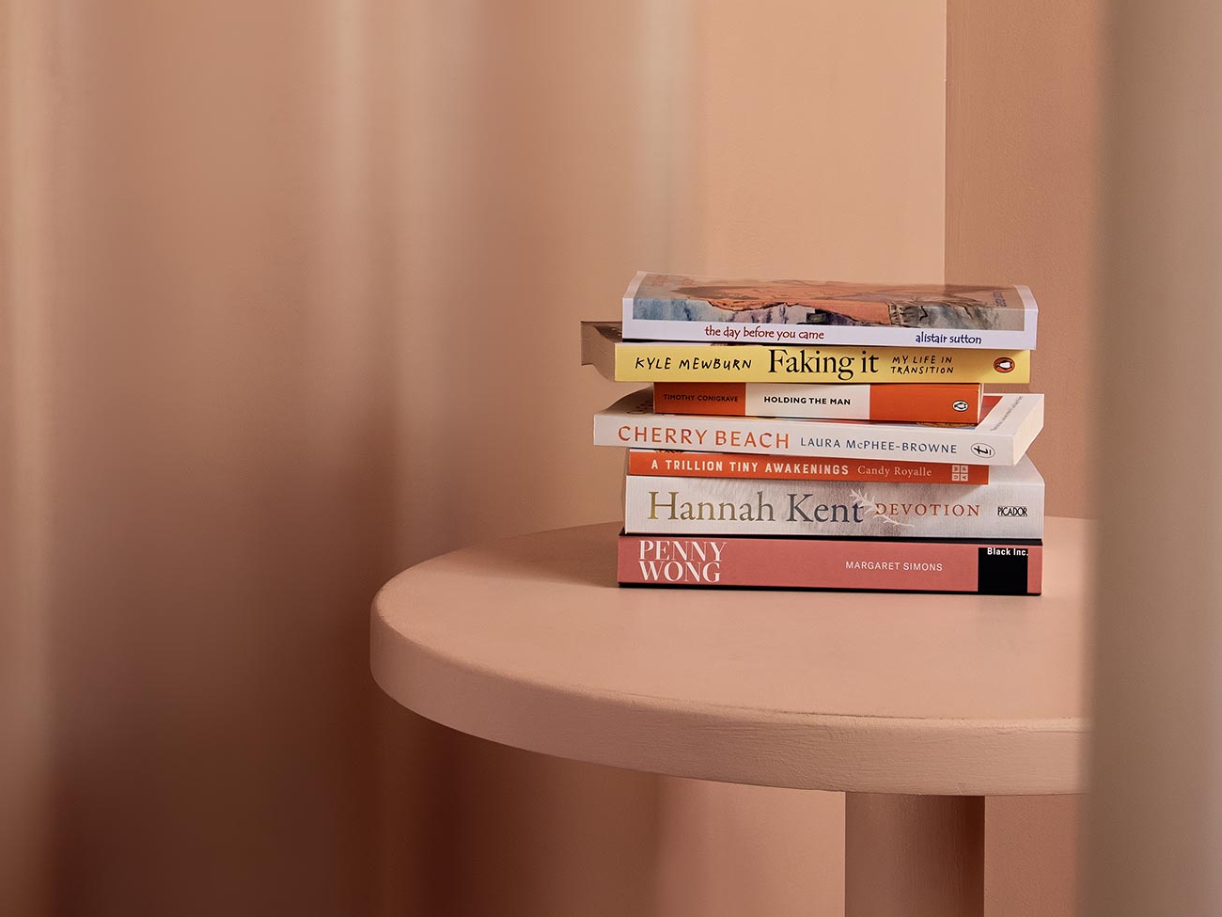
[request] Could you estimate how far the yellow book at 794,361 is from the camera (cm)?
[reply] The yellow book at 794,361 appears at a camera distance of 114.4 cm.
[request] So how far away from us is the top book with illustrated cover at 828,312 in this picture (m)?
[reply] From where the picture was taken, the top book with illustrated cover at 828,312 is about 1.147 m away.
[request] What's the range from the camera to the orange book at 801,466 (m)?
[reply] In this image, the depth of the orange book at 801,466 is roughly 1.131 m.
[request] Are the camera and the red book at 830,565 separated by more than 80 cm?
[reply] yep
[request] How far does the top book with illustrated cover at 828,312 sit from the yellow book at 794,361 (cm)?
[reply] From the yellow book at 794,361 to the top book with illustrated cover at 828,312 it is 3.4 cm.
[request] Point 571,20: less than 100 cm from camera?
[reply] nope
